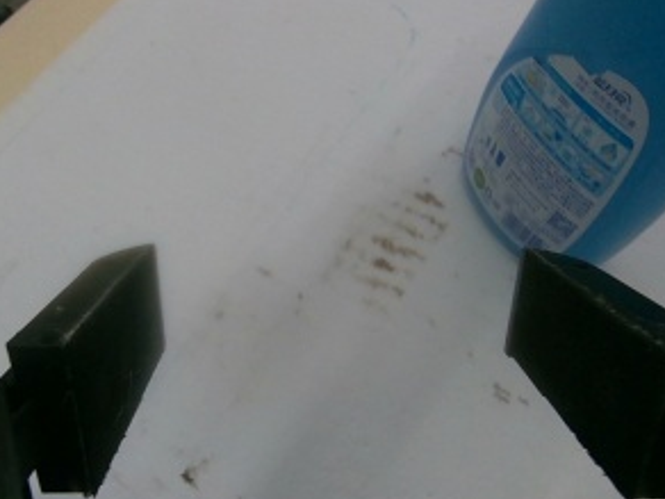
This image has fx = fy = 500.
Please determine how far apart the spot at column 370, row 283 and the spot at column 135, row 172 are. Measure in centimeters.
Around 15.1 cm.

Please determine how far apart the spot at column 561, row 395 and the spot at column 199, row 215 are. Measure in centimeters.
Around 21.7 cm.

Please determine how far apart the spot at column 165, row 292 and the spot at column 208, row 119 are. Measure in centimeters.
Around 11.3 cm.

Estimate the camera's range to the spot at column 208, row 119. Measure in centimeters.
The spot at column 208, row 119 sits about 29.7 cm away.

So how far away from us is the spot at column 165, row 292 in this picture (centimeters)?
Looks like 25.0 cm.

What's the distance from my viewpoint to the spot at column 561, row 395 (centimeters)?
It's roughly 9.0 cm from the lens.

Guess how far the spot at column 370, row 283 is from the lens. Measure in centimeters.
Around 25.0 cm.

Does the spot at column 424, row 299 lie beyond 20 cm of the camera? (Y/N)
Y

